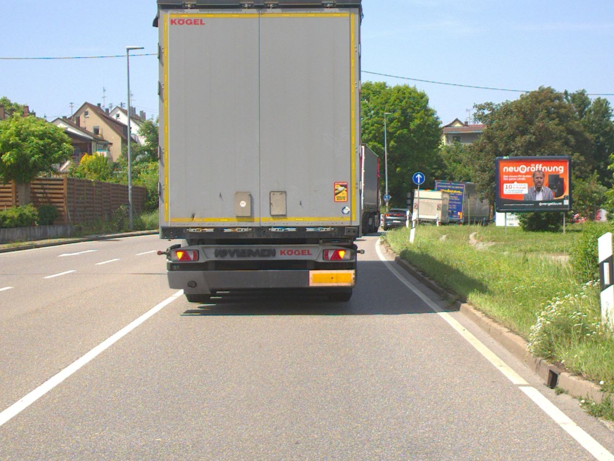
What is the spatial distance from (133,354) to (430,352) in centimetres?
289

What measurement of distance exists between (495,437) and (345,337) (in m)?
6.57

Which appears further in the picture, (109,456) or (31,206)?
(31,206)

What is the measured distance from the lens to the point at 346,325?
1803 centimetres

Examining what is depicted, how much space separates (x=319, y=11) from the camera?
18.4 m

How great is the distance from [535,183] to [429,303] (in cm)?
5701

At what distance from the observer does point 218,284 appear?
18.6 m

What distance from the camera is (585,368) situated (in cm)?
1170

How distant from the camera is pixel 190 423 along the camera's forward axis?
10252 millimetres

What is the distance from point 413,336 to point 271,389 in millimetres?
4649

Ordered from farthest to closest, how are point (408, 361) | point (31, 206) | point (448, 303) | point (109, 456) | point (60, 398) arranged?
1. point (31, 206)
2. point (448, 303)
3. point (408, 361)
4. point (60, 398)
5. point (109, 456)

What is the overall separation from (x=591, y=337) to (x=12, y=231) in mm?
36050

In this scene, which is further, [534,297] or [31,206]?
[31,206]

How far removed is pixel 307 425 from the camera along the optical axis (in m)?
10.1

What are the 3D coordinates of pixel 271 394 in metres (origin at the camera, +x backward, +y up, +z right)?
(-11.68, -1.26, -0.27)

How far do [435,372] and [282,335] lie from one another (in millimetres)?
3581

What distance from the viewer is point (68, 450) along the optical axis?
909 centimetres

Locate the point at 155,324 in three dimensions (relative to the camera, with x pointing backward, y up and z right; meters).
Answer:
(-17.95, -1.11, -1.81)

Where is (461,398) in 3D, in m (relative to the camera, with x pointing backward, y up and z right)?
(-11.49, -1.28, 1.18)

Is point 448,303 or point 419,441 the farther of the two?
point 448,303

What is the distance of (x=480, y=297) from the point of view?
19601 mm

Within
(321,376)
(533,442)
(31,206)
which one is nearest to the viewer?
(533,442)

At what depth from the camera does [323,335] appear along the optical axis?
649 inches
